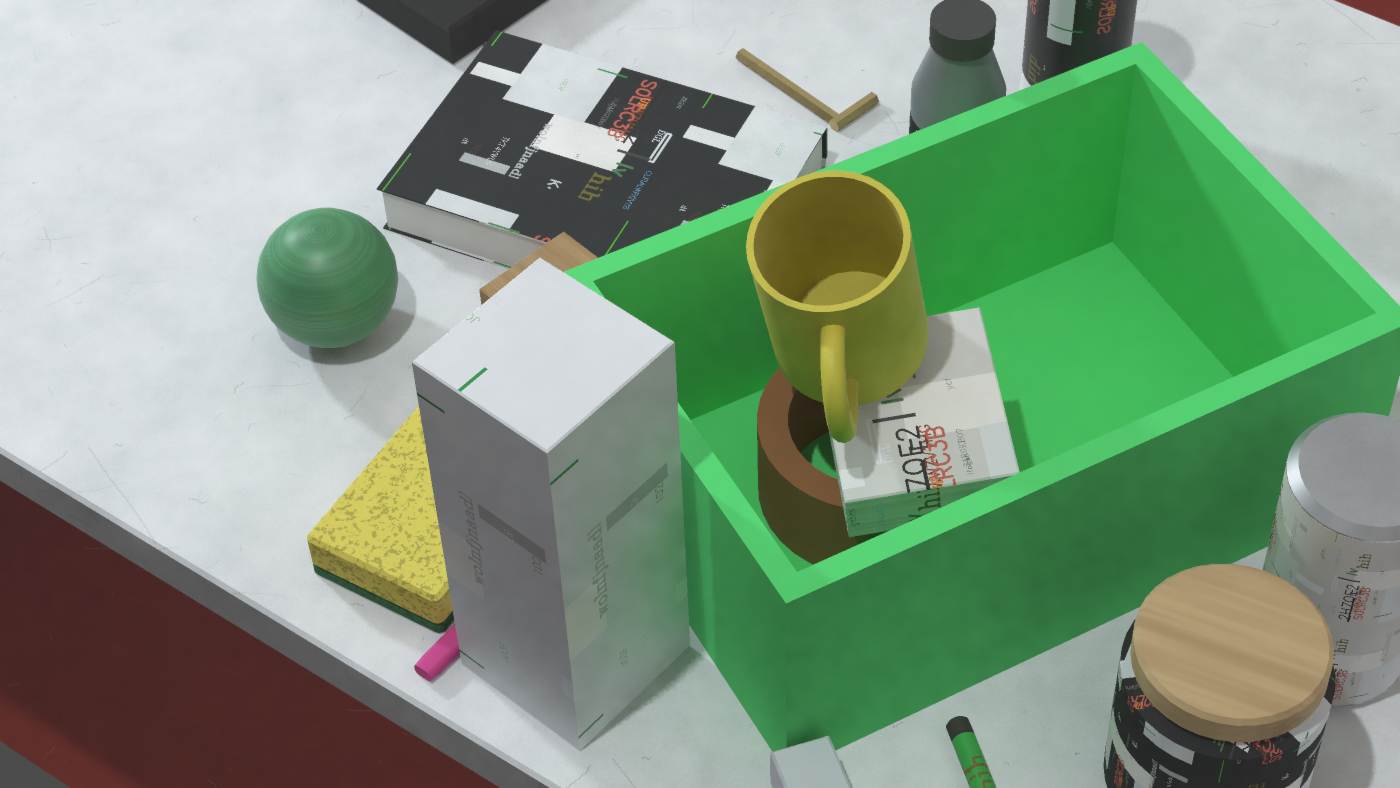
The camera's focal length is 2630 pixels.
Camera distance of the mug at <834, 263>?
~1.15 meters
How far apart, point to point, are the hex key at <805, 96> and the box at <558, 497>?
~0.44 meters
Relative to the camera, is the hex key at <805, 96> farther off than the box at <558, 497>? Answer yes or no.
Yes
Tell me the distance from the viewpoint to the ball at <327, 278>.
~1.22 meters
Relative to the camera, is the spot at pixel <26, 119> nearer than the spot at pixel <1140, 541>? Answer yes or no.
No
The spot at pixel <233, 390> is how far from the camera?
~1.25 meters
